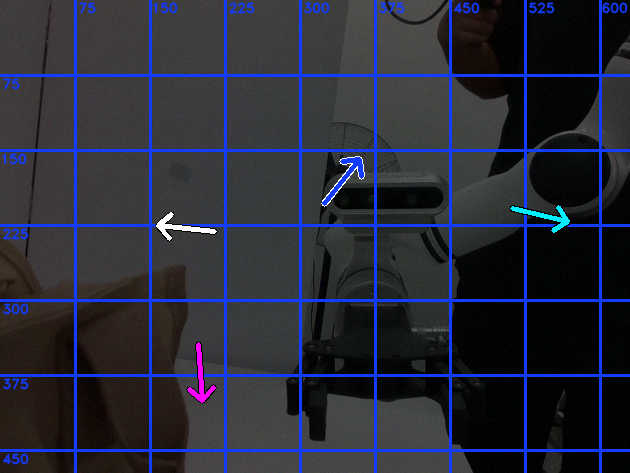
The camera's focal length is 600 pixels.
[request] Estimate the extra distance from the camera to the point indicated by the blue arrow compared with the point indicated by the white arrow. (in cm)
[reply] 162.2 centimetres
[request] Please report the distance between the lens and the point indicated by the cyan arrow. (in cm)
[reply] 79.8 centimetres
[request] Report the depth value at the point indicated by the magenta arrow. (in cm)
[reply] 71.0 centimetres
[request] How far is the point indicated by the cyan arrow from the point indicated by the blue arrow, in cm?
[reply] 170.4 centimetres
